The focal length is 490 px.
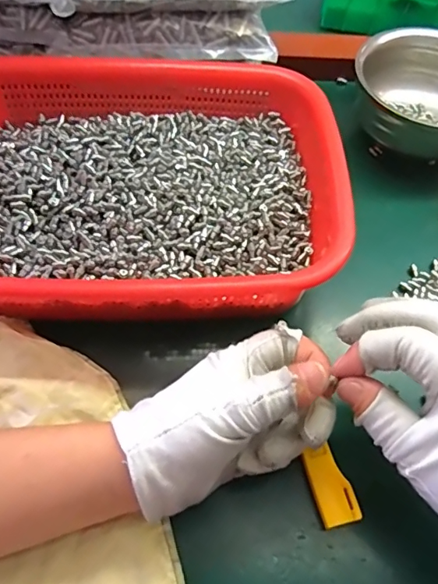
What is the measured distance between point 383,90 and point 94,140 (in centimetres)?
25.4

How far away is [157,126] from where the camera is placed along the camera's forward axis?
0.390 m

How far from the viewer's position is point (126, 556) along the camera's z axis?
0.256 metres

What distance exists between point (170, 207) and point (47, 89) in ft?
0.496

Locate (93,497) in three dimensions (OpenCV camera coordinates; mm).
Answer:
(-61, 101, 240)

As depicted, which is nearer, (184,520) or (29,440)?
(29,440)

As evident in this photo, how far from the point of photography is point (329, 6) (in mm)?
512

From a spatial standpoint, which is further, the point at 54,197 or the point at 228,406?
the point at 54,197

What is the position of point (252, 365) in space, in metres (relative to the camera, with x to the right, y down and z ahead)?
(0.019, 0.040, 0.262)

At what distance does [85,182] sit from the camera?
347 millimetres

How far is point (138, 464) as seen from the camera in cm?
22.9

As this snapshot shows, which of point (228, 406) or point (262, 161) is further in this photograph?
point (262, 161)

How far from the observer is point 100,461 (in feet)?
0.768

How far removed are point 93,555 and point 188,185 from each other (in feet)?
0.774

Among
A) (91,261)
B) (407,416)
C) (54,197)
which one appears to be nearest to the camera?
(407,416)

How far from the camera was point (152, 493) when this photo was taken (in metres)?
0.233

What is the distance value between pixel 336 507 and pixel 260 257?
0.160 meters

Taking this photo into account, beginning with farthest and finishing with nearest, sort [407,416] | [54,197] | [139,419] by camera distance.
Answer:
[54,197]
[139,419]
[407,416]

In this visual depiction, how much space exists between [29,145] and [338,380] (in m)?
0.278

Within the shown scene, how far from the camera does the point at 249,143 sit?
1.253ft

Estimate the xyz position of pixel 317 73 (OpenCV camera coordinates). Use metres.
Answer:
(0.098, -0.215, 0.484)

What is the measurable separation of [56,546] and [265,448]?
126mm

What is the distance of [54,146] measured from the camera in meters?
0.366
